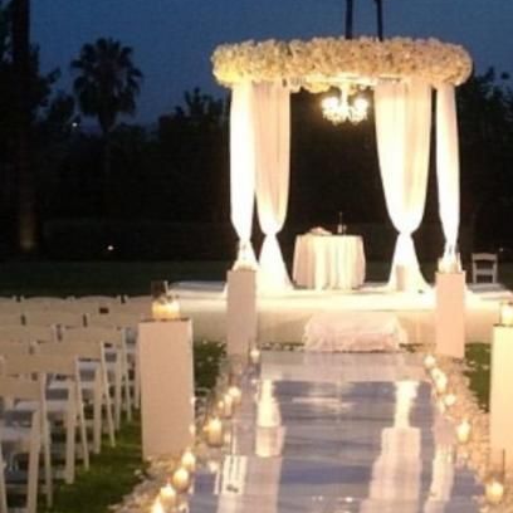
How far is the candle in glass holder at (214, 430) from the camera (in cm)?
1009.4
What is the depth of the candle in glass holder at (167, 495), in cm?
791.8
